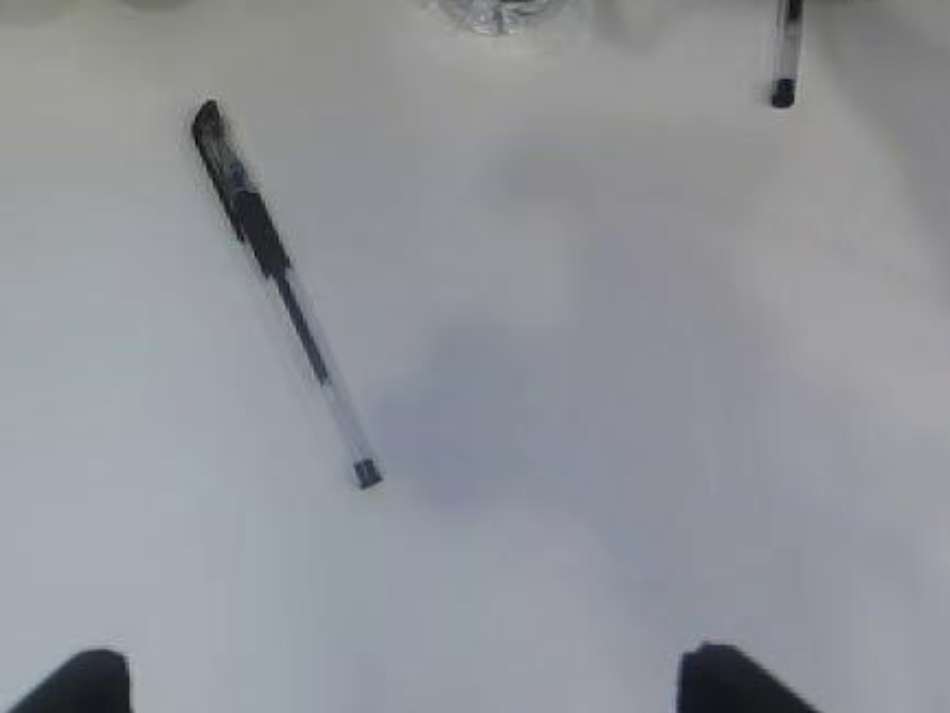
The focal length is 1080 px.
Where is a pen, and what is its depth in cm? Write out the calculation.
Position in the image: (246, 211)
Endpoints: (199, 110), (375, 483)
Apparent size = √((375 - 199)² + (483 - 110)²) = 412 px
Actual size ≈ 14.9 cm
Depth = focal length · actual size / apparent size = 1080 · 14.9 / 412 = 39.1 cm
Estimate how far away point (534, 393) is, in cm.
38.9
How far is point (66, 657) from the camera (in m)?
0.346
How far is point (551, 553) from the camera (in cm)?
37.7
